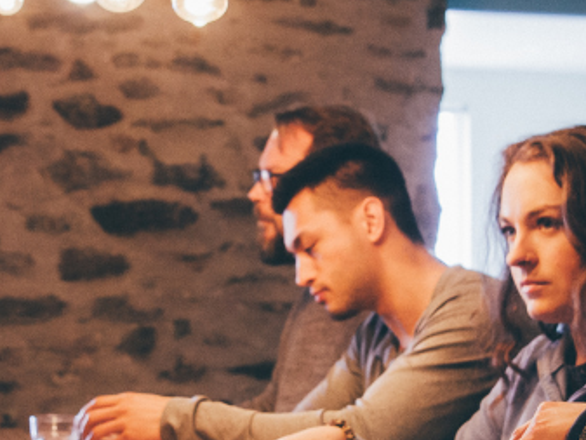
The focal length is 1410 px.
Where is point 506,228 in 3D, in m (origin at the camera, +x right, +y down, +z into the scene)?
(0.35, 0.01, 2.31)

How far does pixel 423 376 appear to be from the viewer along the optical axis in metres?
2.68

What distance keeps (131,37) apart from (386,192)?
1955 mm

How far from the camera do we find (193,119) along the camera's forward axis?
4.84 m

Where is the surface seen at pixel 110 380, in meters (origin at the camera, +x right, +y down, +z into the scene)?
(-0.61, 0.54, 4.81)

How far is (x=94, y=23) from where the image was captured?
15.7 feet

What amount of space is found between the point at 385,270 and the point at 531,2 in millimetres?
2963

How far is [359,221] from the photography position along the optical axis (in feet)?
9.99

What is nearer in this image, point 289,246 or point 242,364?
point 289,246

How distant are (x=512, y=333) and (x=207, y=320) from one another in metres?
2.40

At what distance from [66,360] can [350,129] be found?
66.6 inches

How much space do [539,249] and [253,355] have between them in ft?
9.05

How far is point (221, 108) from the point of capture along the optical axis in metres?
4.86

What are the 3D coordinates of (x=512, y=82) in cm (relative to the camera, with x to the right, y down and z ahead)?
(148, -93, 953)

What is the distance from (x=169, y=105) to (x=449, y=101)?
15.9ft

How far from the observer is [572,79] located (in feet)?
32.1

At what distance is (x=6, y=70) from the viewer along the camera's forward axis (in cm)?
472

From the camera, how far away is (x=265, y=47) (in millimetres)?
4882

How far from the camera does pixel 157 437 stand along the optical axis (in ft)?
8.47
